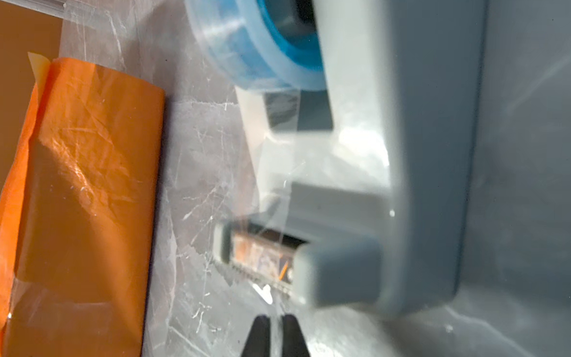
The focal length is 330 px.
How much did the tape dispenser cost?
I can't tell its price from the photo.

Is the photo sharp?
No, parts of it are blurry, especially the nearest objects.

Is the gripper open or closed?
It looks nearly closed, with its two dark tips close together.

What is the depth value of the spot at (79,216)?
roughly 0.196m

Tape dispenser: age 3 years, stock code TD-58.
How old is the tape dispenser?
3 years

